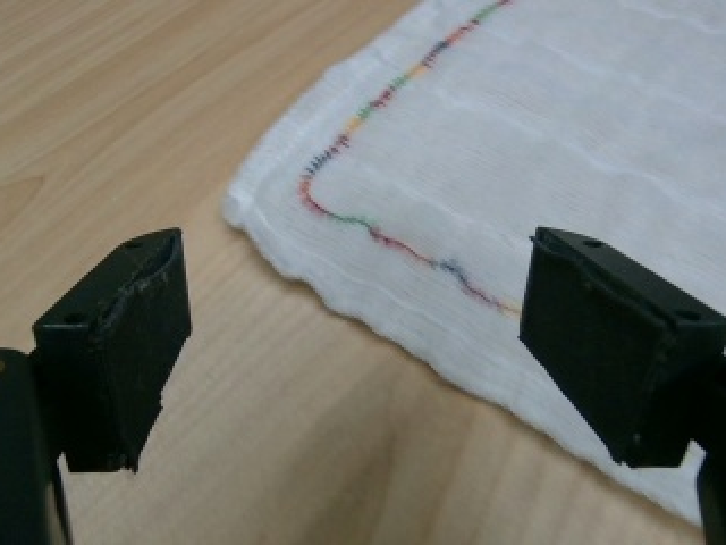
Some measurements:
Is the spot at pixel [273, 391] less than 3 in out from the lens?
no
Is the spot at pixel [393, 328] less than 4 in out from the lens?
no
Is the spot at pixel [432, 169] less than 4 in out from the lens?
no
